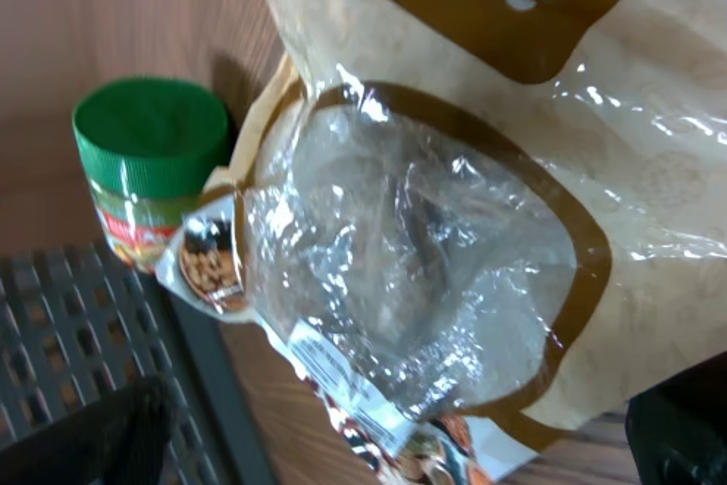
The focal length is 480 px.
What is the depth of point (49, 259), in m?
0.40
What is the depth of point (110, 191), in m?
0.21
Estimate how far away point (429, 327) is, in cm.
11.5
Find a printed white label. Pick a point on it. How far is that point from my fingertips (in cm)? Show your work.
Where the fingertips would meet: pixel (401, 398), depth ≈ 9.5 cm
Printed white label: pixel (345, 385), depth ≈ 14.8 cm
Ahead = object depth − fingertip depth = 14.8 − 9.5 = 5.3 cm
Right of the fingertips ≈ -1.7 cm
Down from the fingertips ≈ 1.6 cm
Straight-line distance = √(ahead² + right² + down²) = √(5.3² + (-1.7)² + 1.6²) = 5.8 cm
